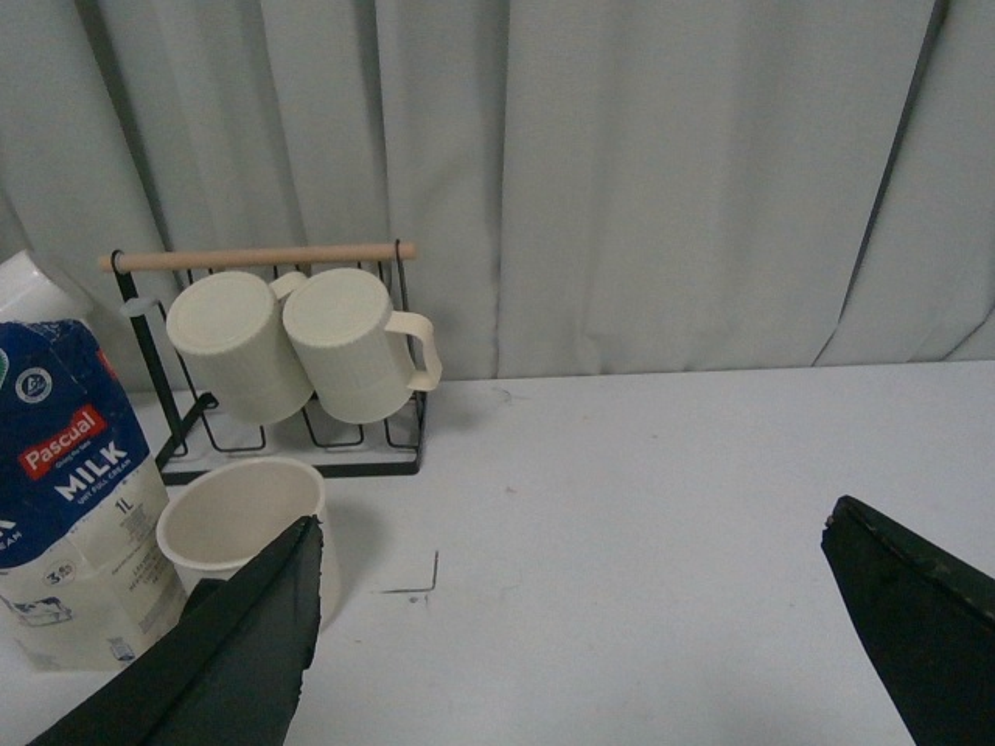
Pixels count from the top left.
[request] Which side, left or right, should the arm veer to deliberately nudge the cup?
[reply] left
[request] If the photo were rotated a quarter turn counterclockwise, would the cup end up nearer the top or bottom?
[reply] bottom
